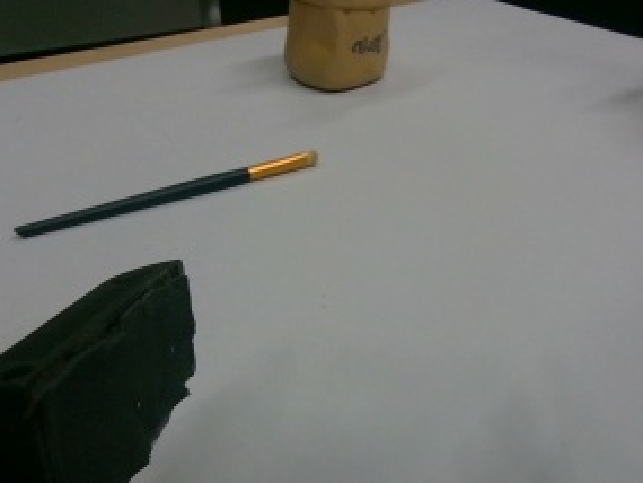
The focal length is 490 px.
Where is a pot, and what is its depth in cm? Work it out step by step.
Pixel: (339, 44)
Opposite edges: (285, 42), (389, 42)
Size in the image = 389 - 285 = 104 px
True size ≈ 8.1 cm
Distance from the camera = focal length * true size / size in the image = 490 * 8.1 / 104 = 38.2 cm
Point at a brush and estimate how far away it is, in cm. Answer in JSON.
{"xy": [165, 197], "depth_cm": 24.9}
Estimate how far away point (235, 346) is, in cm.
18.4
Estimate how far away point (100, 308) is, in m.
0.072
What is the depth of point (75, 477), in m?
0.060
